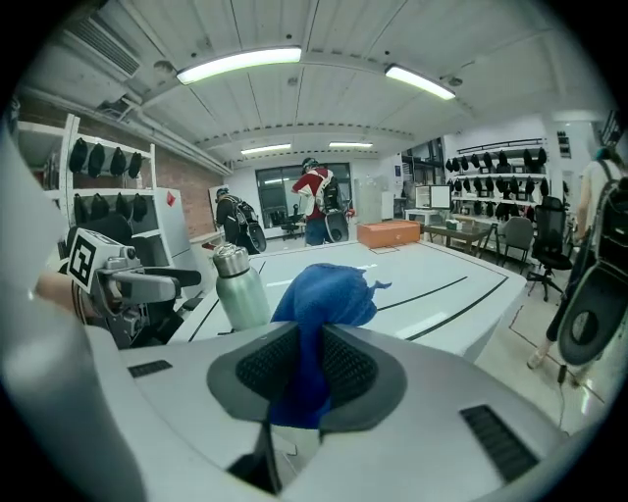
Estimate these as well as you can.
### Point to any cloth. It may not be in the frame, in which case answer 'missing'.
(319, 314)

### The point at (261, 357) and the bottle: which is further from the camera? It may not be in the frame, in which case answer 'missing'.
The bottle

